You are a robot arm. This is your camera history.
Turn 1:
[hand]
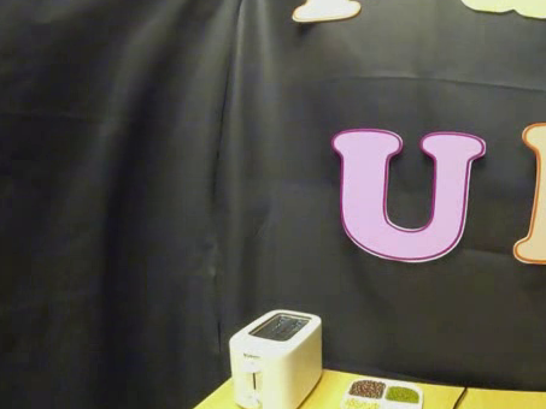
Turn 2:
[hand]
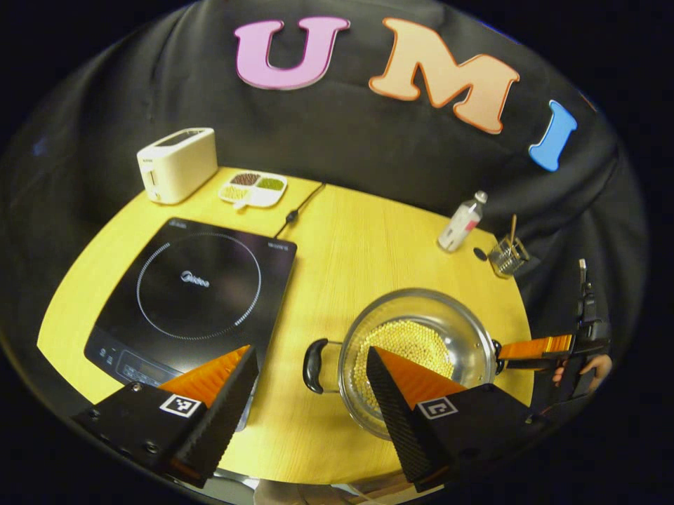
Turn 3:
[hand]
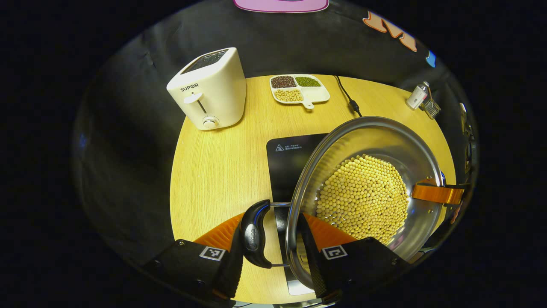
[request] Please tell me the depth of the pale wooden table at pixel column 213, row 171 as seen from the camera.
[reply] 24.9 centimetres
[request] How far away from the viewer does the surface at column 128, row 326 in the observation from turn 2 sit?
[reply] 16.7 centimetres
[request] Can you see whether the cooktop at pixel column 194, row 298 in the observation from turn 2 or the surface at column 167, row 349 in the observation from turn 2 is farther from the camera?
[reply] The cooktop at pixel column 194, row 298 in the observation from turn 2
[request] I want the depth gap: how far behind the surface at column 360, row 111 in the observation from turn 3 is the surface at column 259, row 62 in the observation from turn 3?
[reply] 7.4 centimetres
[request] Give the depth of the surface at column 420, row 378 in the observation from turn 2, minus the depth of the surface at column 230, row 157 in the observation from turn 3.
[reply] -16.2 centimetres
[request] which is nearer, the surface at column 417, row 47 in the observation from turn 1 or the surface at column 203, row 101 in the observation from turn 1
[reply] The surface at column 417, row 47 in the observation from turn 1
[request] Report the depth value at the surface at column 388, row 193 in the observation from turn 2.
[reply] 58.8 centimetres
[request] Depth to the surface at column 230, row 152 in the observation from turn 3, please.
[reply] 26.4 centimetres
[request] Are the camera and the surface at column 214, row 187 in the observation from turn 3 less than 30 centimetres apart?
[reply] Yes
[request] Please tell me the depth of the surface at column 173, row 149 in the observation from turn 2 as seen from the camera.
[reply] 32.4 centimetres
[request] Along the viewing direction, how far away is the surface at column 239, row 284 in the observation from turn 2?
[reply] 26.9 centimetres
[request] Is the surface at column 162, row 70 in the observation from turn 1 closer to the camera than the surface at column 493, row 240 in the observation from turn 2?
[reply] No
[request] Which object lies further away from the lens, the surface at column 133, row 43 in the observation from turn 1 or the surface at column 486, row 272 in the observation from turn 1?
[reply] The surface at column 133, row 43 in the observation from turn 1
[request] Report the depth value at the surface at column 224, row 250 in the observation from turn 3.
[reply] 6.8 centimetres
